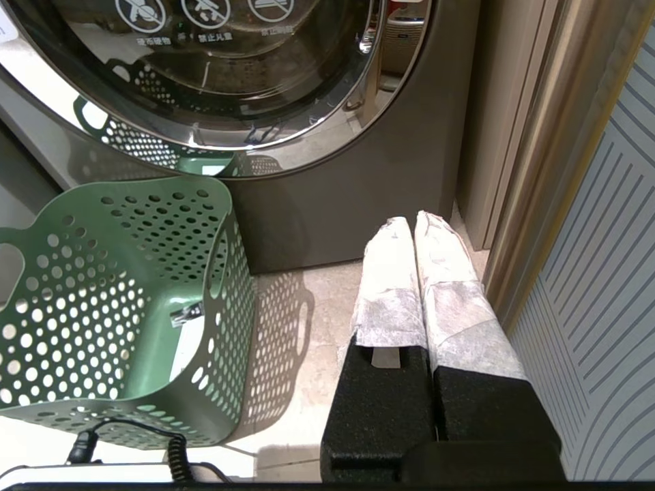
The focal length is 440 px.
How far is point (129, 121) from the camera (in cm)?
59.4
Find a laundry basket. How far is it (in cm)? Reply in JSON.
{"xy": [130, 246], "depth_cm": 80.9}
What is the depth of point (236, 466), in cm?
71.4
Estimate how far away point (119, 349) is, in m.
0.793
